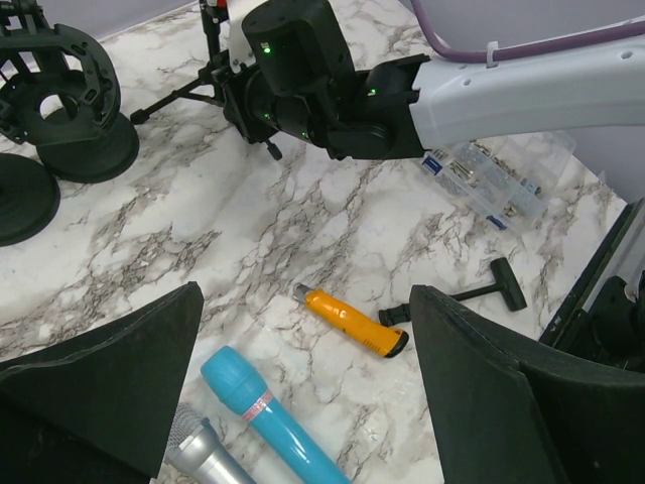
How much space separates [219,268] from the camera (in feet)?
1.494

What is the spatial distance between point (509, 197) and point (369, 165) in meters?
0.210

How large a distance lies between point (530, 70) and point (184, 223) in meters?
0.378

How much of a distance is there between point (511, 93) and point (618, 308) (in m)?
0.437

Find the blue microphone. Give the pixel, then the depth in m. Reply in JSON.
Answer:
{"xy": [268, 417], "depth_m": 0.373}

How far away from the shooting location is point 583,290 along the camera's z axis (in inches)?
22.37

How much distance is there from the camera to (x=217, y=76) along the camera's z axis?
0.390 meters

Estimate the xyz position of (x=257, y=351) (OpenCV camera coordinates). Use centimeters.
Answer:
(-7.4, 11.4, 42.9)

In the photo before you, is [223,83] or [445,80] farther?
[223,83]

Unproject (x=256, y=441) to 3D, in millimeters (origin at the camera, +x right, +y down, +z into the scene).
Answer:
(-69, 196, 395)

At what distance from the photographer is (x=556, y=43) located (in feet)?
0.843

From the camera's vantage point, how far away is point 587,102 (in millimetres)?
252

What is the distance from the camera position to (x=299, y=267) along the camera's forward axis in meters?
0.479

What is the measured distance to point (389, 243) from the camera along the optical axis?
0.522 metres

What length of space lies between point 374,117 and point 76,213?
13.77 inches

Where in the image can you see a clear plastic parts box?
(495, 183)

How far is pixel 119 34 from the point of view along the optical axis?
0.553m

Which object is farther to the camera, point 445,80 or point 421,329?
point 445,80

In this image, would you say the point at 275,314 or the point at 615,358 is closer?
the point at 275,314
